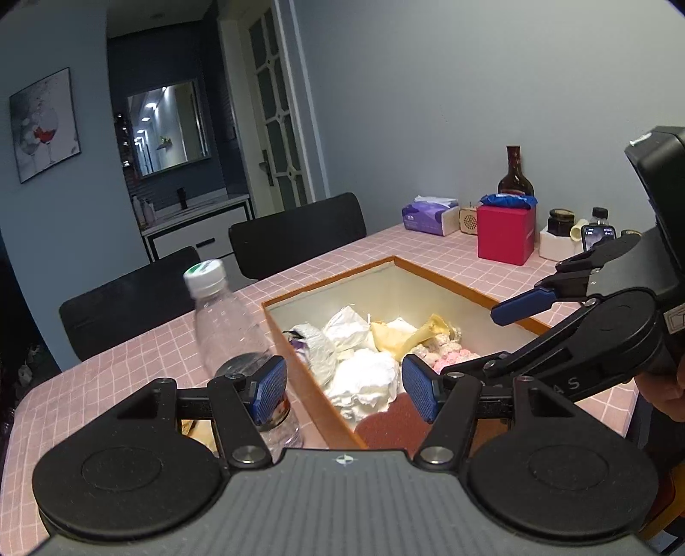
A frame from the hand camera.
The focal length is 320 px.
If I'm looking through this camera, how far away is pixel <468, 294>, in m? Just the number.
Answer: 0.364
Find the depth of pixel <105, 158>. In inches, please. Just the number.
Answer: 54.3
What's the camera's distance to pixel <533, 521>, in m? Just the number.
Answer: 0.035
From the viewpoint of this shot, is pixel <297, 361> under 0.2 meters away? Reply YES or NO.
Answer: NO
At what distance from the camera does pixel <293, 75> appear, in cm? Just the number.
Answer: 120.8
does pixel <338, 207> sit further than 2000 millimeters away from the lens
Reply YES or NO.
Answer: NO
